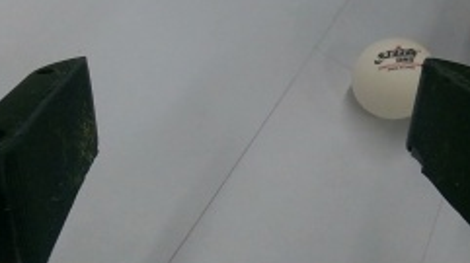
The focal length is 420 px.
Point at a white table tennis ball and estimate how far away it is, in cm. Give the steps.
Location: (389, 65)
Edges: (376, 113), (397, 38)
Apparent span = sqrt((397 - 376)^2 + (113 - 38)^2) = 78 px
True span ≈ 3.7 cm
Depth = focal length * true span / apparent span = 420 * 3.7 / 78 = 19.9 cm
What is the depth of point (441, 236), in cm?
19.3
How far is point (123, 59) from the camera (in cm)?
21.3
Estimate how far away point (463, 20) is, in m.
0.278
